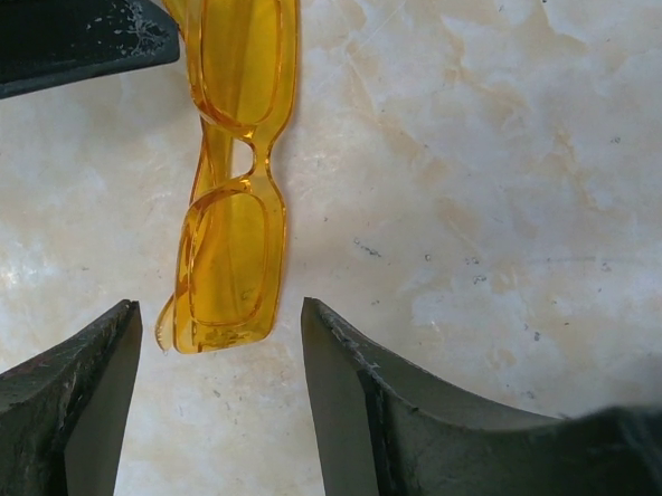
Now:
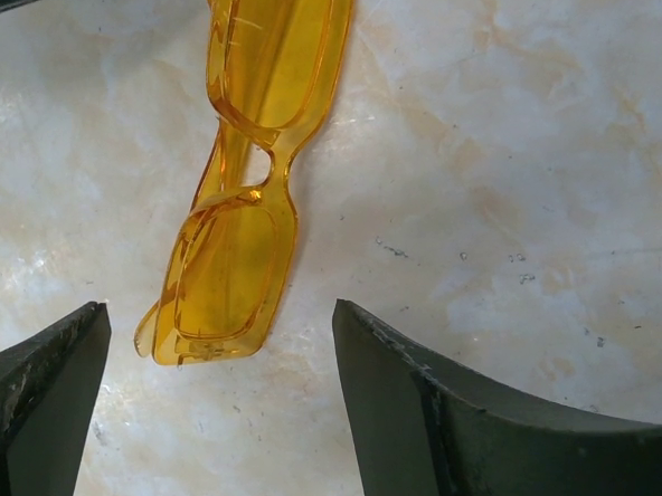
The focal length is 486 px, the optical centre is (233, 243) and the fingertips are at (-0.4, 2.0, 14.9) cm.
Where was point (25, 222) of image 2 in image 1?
[27, 208]
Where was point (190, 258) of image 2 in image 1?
[196, 250]
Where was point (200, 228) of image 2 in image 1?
[201, 219]
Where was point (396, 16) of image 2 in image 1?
[382, 51]
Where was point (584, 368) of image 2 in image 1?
[523, 358]
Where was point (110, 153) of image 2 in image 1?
[118, 149]
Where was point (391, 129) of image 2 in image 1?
[373, 144]
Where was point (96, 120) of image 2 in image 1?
[109, 119]
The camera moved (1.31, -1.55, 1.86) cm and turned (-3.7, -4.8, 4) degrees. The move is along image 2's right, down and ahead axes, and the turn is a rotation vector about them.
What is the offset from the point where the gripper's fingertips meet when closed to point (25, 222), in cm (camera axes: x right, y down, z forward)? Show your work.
Same point in image 1: (27, 208)
Lens distortion: small
Without the rotation = (27, 208) rotated by (3.7, 4.8, -4) degrees = (70, 191)
Parallax in x = 70 - 25 = 45 px
Pixels from centre = 70 - 233 = -163 px
Depth = (focal length × move right - pixels from centre × move ahead) / parallax = (486 × 1.31 - (-163) × 1.86) / 45 = (636.66 - (-303.18)) / 45 = 939.84 / 45 = 20.9 cm
Right of the camera = (x - centre x) × depth / focal length = (25 - 233) × 20.9 / 486 = -8.9 cm
Down from the camera = (y - centre y) × depth / focal length = (222 - 243) × 20.9 / 486 = -0.9 cm
From the fingertips = (right, down, depth) - fingertips = (-8.9, -0.9, 20.9) - (-0.4, 2.0, 14.9) = (-8.5, -2.9, 6.0) cm
Between the fingers? no
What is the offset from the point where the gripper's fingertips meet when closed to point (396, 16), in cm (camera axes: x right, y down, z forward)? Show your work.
Same point in image 1: (382, 51)
Lens distortion: small
Without the rotation = (382, 51) rotated by (3.7, 4.8, -4) degrees = (417, -5)
Parallax in x = 417 - 396 = 21 px
Pixels from centre = 417 - 233 = 184 px
Depth = (focal length × move right - pixels from centre × move ahead) / parallax = (486 × 1.31 - 184 × 1.86) / 21 = (636.66 - 342.24) / 21 = 294.42 / 21 = 14.0 cm
Right of the camera = (x - centre x) × depth / focal length = (396 - 233) × 14.0 / 486 = 4.7 cm
Down from the camera = (y - centre y) × depth / focal length = (16 - 243) × 14.0 / 486 = -6.5 cm
From the fingertips = (right, down, depth) - fingertips = (4.7, -6.5, 14.0) - (-0.4, 2.0, 14.9) = (5.1, -8.5, -0.9) cm
Between the fingers? no
